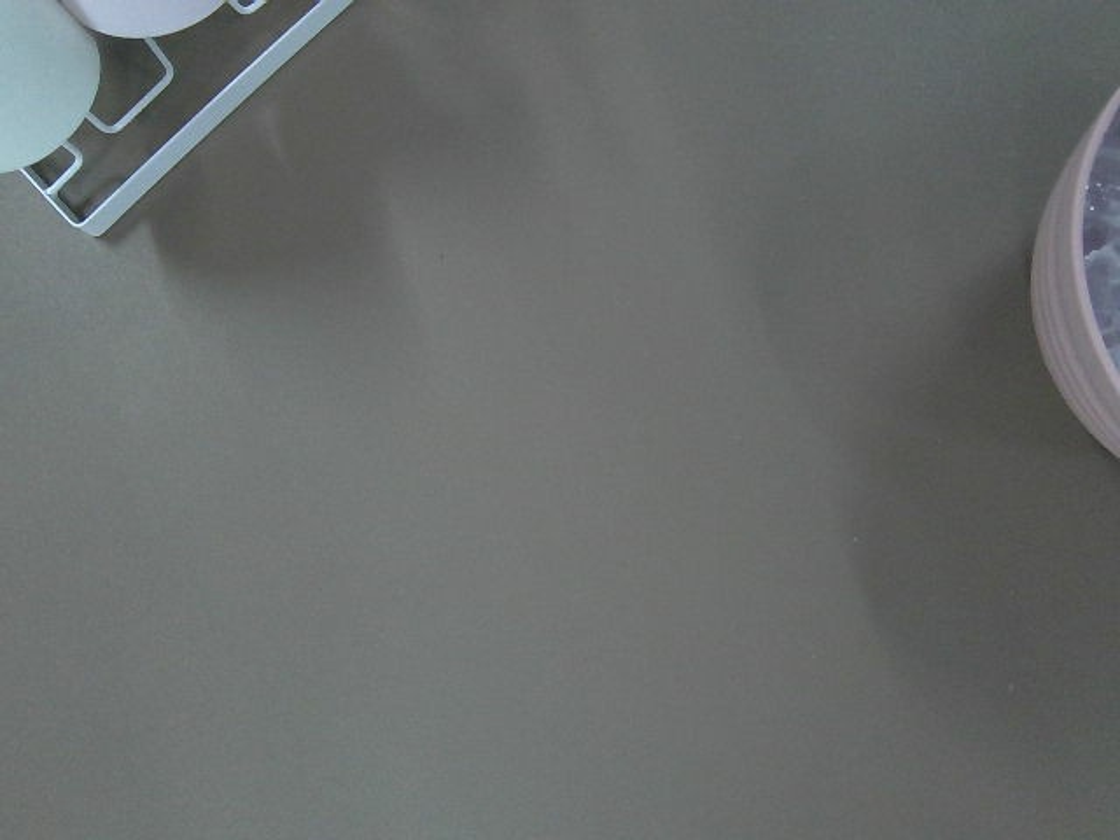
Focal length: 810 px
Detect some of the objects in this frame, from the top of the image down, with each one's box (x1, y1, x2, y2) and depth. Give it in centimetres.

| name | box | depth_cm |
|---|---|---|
| white dish rack | [23, 0, 354, 236] | 39.7 |
| pink bowl | [1031, 91, 1120, 457] | 29.2 |

